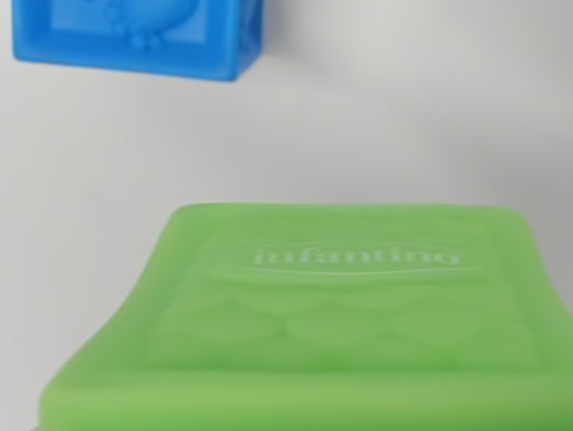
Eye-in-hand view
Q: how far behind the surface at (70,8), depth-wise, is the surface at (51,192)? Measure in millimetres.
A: 66
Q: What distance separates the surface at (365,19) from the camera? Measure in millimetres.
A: 221
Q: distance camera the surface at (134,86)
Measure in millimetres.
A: 235
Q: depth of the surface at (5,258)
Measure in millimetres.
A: 257
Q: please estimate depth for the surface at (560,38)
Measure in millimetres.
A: 216
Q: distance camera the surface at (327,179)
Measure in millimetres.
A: 238
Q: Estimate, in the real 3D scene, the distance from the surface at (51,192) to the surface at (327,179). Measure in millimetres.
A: 90
